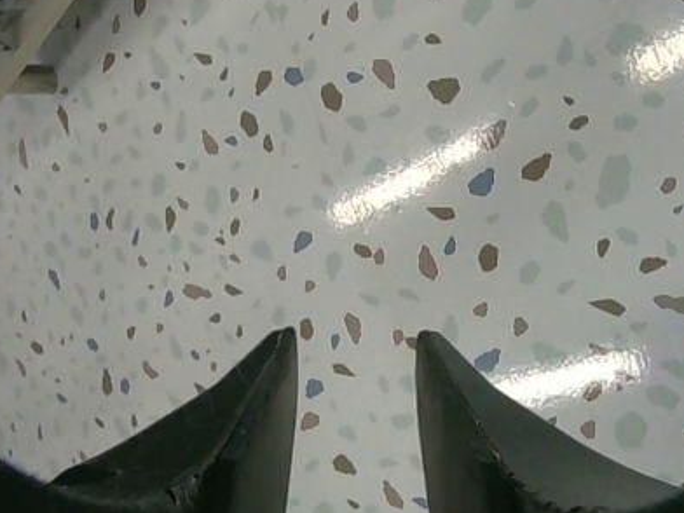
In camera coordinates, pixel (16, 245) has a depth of 26 inches.
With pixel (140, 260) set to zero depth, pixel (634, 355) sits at -8 inches.
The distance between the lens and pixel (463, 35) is 15 inches.
